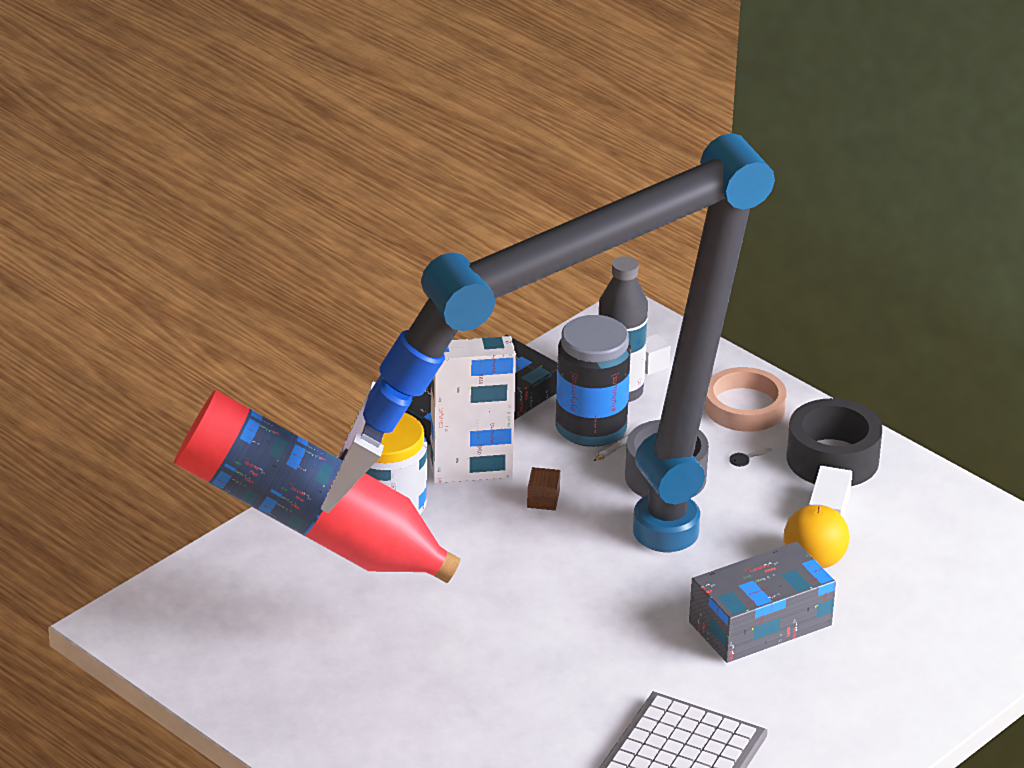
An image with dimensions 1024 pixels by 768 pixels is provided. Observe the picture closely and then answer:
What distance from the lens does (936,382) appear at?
4.22 m

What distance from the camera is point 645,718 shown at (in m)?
3.57

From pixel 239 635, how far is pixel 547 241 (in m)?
0.56

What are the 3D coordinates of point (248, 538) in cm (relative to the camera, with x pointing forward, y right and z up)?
(382.6, -29.1, -17.1)

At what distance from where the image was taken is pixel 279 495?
11.705 ft

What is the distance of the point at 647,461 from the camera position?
378.1 cm

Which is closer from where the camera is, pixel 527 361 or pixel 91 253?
pixel 527 361

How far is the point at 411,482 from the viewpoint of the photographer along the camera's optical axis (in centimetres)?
381.7

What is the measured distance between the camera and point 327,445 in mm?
5197

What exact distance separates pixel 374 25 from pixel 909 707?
2843 mm

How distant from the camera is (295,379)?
533.1cm

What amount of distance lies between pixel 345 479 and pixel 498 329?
1931 mm

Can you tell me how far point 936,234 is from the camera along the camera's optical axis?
4114mm

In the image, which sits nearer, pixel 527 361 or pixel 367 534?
pixel 367 534

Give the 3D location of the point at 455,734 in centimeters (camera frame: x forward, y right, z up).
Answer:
(357.2, -5.8, -36.1)

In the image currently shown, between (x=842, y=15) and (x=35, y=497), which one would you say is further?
(x=35, y=497)

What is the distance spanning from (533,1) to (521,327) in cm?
102.8
